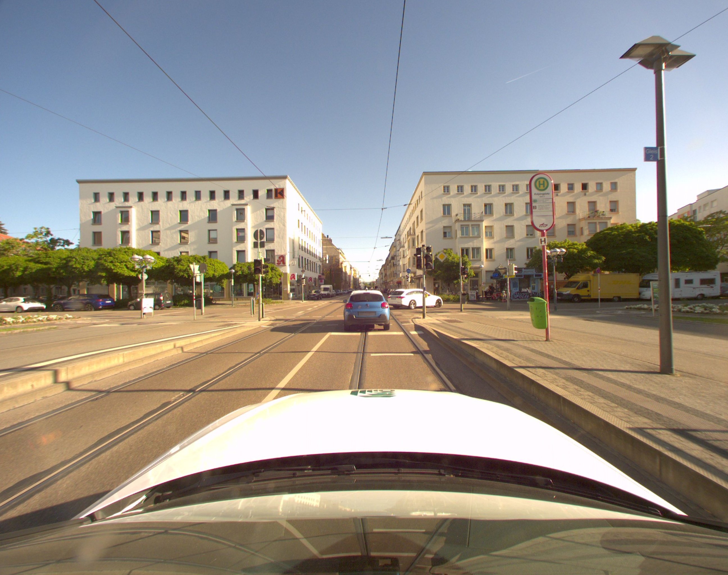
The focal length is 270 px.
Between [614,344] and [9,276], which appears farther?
[9,276]

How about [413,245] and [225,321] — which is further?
[413,245]

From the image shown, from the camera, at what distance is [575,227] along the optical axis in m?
39.3

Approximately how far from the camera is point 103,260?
26644 millimetres

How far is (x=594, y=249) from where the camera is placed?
101ft

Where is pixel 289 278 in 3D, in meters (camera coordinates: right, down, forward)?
(-11.50, -1.00, 39.59)

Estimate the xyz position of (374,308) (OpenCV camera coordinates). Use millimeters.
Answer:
(203, 768, 9503)

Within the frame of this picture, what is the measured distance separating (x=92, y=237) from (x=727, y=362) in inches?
2313

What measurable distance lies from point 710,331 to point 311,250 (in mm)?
52702

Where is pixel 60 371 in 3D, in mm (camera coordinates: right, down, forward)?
(-4966, 1360, 4381)

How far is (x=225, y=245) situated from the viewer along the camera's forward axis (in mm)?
39425

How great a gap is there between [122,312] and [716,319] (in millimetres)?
37368

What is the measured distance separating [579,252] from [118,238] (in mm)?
58970

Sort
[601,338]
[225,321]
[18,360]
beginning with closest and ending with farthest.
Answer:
1. [18,360]
2. [601,338]
3. [225,321]

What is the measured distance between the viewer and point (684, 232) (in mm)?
27517

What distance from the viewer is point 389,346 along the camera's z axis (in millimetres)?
7260

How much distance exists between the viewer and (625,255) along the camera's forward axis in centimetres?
2774

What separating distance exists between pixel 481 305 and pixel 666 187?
21.8 m

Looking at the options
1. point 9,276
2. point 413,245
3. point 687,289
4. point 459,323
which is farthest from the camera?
point 413,245

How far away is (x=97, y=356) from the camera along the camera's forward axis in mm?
5141

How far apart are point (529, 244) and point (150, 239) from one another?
180 ft

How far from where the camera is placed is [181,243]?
39384 mm

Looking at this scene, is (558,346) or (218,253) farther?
(218,253)
